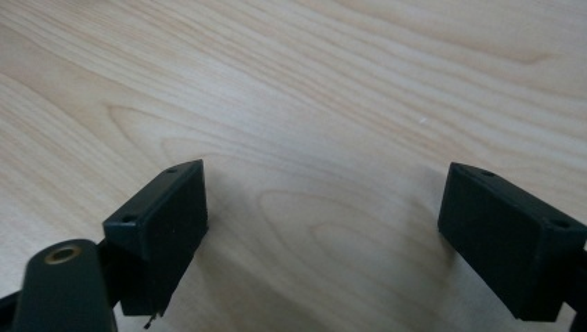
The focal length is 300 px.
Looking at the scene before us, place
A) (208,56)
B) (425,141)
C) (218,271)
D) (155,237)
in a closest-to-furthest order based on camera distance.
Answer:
(155,237), (218,271), (425,141), (208,56)

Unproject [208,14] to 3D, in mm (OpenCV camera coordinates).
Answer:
(-44, -78, 154)

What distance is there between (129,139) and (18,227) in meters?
0.047

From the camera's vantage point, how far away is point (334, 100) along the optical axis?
0.420 feet

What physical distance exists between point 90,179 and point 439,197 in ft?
0.424

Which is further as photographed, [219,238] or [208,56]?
[208,56]

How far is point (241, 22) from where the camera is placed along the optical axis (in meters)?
0.151

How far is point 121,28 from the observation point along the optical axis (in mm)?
150

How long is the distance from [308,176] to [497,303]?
0.073 metres

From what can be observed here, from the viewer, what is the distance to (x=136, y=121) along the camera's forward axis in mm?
124

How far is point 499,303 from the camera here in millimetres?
93

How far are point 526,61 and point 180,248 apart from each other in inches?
6.51

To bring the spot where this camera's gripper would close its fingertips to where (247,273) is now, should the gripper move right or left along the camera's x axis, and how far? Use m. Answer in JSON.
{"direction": "left", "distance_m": 0.024}

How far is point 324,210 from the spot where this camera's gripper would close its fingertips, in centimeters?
1.1

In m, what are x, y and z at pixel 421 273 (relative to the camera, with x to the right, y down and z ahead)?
(0.042, 0.035, 0.097)

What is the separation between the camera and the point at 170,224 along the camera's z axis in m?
0.071

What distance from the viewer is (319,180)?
0.365ft

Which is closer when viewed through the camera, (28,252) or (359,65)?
(28,252)

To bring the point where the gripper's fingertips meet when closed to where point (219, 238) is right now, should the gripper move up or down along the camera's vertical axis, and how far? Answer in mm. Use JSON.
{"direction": "down", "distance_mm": 18}

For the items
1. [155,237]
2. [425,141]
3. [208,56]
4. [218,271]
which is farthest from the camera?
[208,56]

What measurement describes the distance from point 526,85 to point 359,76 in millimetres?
74

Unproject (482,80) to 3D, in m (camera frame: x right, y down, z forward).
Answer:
(0.084, -0.038, 0.133)

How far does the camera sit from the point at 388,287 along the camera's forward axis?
0.095 metres

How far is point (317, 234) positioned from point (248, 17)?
0.116 m

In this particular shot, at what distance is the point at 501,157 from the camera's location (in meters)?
0.116

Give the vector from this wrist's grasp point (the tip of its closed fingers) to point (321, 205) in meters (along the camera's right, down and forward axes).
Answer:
(0.001, 0.008, -0.005)

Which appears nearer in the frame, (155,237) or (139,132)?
(155,237)
